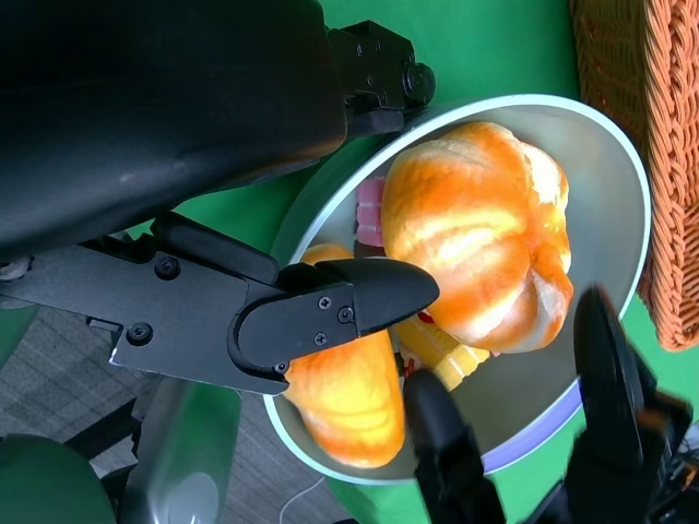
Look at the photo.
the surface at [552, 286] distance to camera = 0.177 meters.
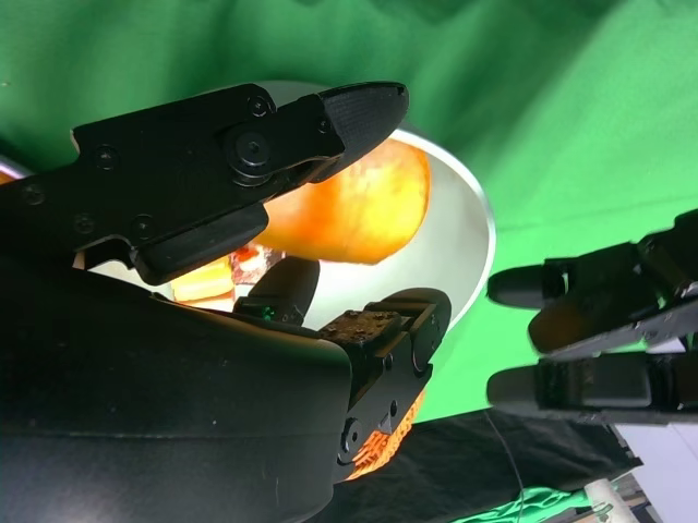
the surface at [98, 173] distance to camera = 0.066 meters.
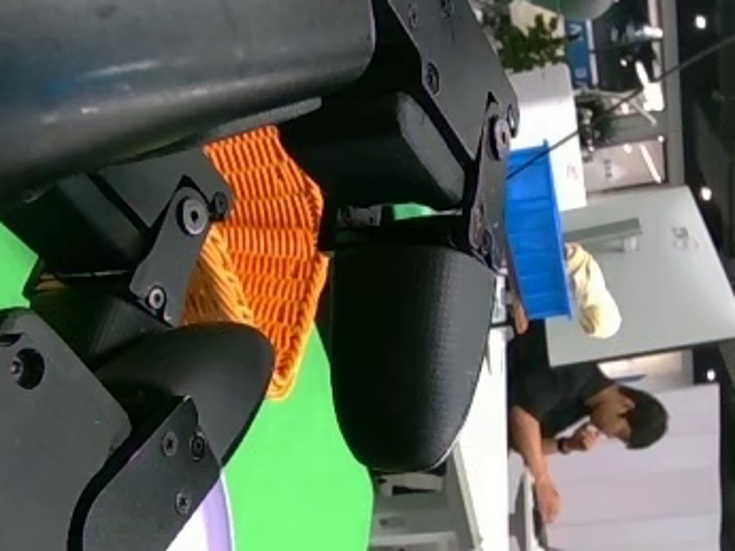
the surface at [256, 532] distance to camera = 0.651 meters.
